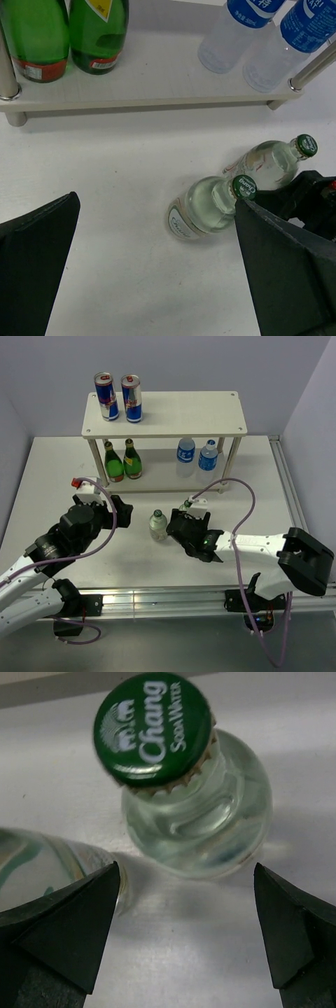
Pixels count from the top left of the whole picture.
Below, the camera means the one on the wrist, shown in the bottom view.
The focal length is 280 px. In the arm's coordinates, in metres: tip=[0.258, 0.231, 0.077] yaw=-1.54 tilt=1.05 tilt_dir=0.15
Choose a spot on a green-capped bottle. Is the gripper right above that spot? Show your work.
Green-capped bottle: at (197, 816)
Where the gripper would land: (185, 872)
Error right in the picture ≈ 0.019 m
Error up in the picture ≈ 0.015 m
Picture right, in the arm's axes = (cos(yaw), sin(yaw)) = (cos(-1.54), sin(-1.54)) = (0.031, -1.000)
Picture up, in the arm's axes = (-sin(yaw), cos(yaw)) = (1.000, 0.031)
Move = error right × picture right + error up × picture up = 0.019 × (0.031, -1.000) + 0.015 × (1.000, 0.031) = (0.016, -0.019) m
Goal = tip + move = (0.258, 0.231) + (0.016, -0.019) = (0.274, 0.212) m
Distance to move = √(0.016² + (-0.019)²) = 0.025 m
Lined up (within 0.02 m)? 0.025 ≥ 0.02, so no
